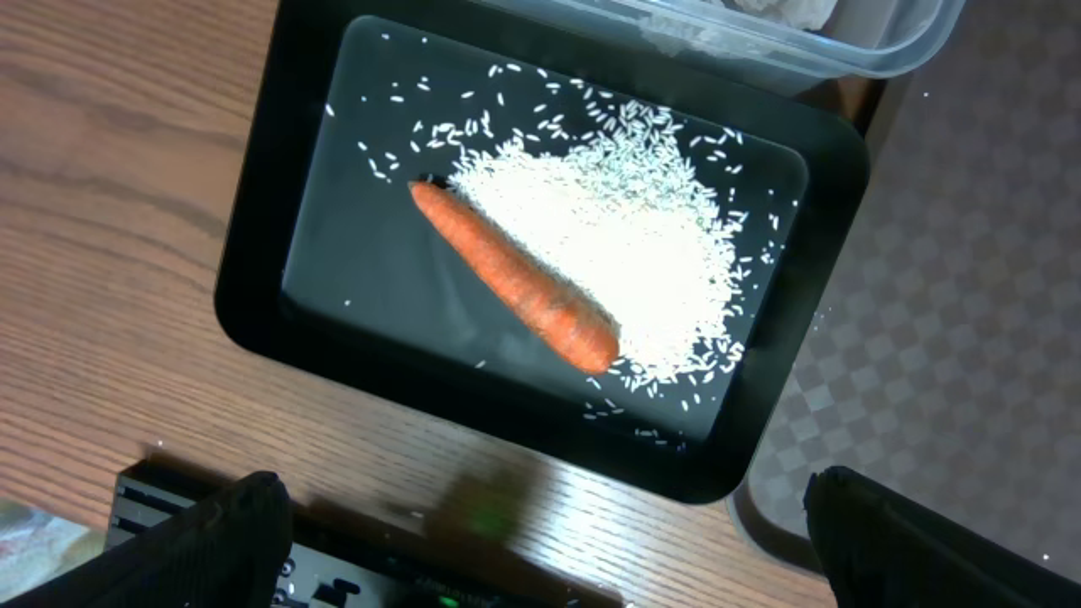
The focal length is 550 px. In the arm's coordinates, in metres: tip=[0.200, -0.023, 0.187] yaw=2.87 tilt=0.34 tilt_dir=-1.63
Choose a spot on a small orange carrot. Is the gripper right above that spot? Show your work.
Small orange carrot: at (558, 313)
Spot straight below the gripper: (568, 330)
Gap right in the picture ~ -0.005 m
Gap up in the picture ~ 0.008 m
Picture right, in the arm's axes = (cos(yaw), sin(yaw)) = (cos(2.87), sin(2.87)) = (-0.963, 0.268)
Picture up, in the arm's axes = (-sin(yaw), cos(yaw)) = (-0.268, -0.963)
Move = gap right * picture right + gap up * picture up = -0.005 * (-0.963, 0.268) + 0.008 * (-0.268, -0.963) = (0.003, -0.009) m
New position = tip + move = (0.200, -0.023) + (0.003, -0.009) = (0.203, -0.032) m
Distance to move = sqrt(0.003**2 + (-0.009)**2) = 0.009 m
Lined up (within 0.02 m)? 0.009 < 0.02, so yes
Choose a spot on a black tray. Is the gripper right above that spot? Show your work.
Black tray: at (309, 250)
Spot straight below the gripper: (568, 330)
Gap right in the picture ~ -0.144 m
Gap up in the picture ~ 0.036 m
Picture right, in the arm's axes = (cos(yaw), sin(yaw)) = (cos(2.87), sin(2.87)) = (-0.963, 0.268)
Picture up, in the arm's axes = (-sin(yaw), cos(yaw)) = (-0.268, -0.963)
Move = gap right * picture right + gap up * picture up = -0.144 * (-0.963, 0.268) + 0.036 * (-0.268, -0.963) = (0.129, -0.073) m
New position = tip + move = (0.200, -0.023) + (0.129, -0.073) = (0.329, -0.096) m
Distance to move = sqrt(0.129**2 + (-0.073)**2) = 0.148 m
Lined up (within 0.02 m)? 0.148 >= 0.02, so no
